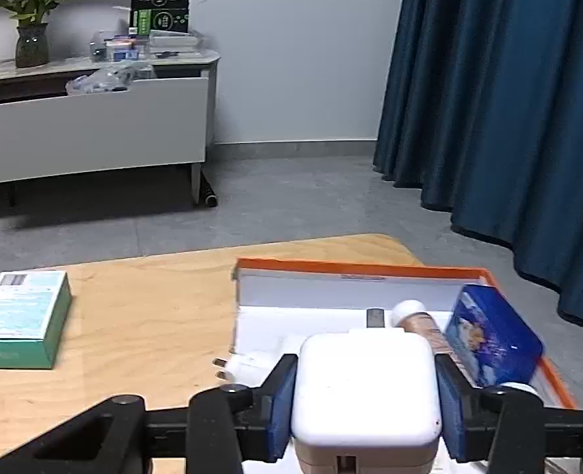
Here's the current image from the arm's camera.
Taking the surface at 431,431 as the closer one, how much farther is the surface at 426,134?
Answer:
1.6 meters
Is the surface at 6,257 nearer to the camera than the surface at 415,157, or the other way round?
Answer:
the surface at 6,257
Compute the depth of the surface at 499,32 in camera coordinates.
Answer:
1.3 meters
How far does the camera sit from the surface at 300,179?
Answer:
1.8 meters
